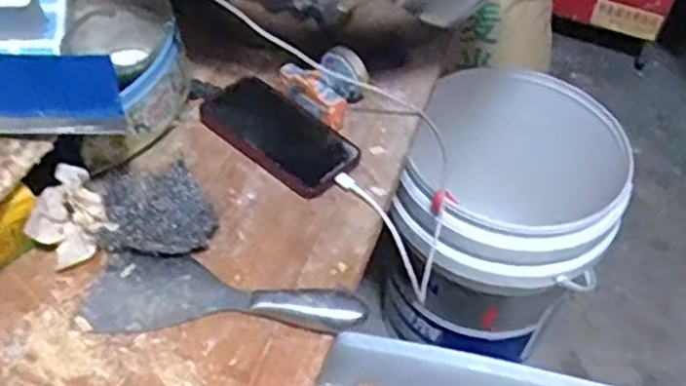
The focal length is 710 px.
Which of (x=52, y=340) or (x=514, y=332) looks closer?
(x=52, y=340)

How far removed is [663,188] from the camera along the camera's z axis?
5.020 feet

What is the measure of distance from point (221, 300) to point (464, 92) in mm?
614

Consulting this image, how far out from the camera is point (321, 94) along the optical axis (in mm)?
691

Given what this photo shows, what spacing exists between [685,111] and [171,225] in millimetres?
1543

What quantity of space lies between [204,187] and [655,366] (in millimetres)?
907

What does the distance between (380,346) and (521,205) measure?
1.629ft

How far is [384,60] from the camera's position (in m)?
0.766

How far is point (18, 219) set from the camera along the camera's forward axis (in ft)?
1.819

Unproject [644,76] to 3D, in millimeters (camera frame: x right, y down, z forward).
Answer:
(759, -293, 1794)

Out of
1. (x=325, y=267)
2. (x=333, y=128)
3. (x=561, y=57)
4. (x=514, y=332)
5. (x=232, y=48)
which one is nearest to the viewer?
(x=325, y=267)

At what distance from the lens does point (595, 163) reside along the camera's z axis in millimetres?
1035

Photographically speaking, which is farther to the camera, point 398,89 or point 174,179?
point 398,89

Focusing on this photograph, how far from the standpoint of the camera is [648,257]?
1.366 m

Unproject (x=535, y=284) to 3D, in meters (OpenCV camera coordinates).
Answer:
(0.247, 0.117, 0.917)

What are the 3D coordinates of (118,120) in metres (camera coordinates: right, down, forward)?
(-0.181, -0.059, 0.575)

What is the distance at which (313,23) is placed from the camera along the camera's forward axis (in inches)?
29.59

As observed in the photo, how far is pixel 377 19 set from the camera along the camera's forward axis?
750 mm

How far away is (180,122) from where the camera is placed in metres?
0.704

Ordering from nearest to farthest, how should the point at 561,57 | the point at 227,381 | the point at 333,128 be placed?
the point at 227,381 < the point at 333,128 < the point at 561,57

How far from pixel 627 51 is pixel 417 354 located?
1.392 metres

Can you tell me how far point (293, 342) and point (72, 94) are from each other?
27.7 centimetres

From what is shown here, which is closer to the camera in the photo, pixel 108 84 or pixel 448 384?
pixel 108 84
